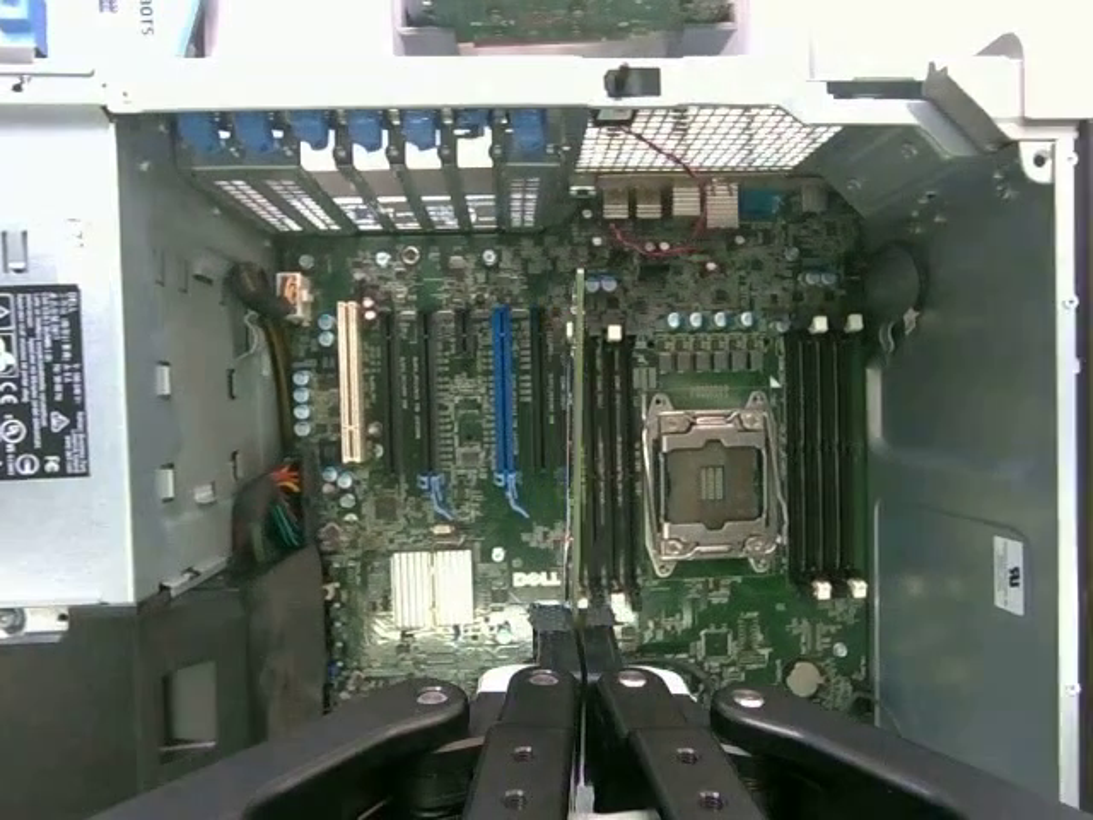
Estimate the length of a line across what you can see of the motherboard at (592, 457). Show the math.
Physical span: about 31.2 cm
Opposite edges: (302, 468), (864, 448)
Apparent span = sqrt((864 - 302)^2 + (468 - 448)^2) = 562 px
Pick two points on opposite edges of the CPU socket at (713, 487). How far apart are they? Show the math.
Physical span: about 8.2 cm
Opposite edges: (710, 411), (717, 558)
Apparent span = sqrt((717 - 710)^2 + (558 - 411)^2) = 147 px
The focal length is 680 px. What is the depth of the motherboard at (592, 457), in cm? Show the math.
Distance = focal length * physical span / apparent span = 680 * 31.2 / 562 = 37.8 cm
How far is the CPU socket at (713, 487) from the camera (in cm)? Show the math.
Distance = focal length * physical span / apparent span = 680 * 8.2 / 147 = 37.9 cm
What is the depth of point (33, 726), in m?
0.222
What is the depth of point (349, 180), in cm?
28.2
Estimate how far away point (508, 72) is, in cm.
22.3
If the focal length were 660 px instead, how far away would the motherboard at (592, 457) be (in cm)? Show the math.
Distance = focal length * physical span / apparent span = 660 * 31.2 / 562 = 36.6 cm
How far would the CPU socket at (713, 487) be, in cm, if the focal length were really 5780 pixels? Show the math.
Distance = focal length * physical span / apparent span = 5780 * 8.2 / 147 = 322.4 cm
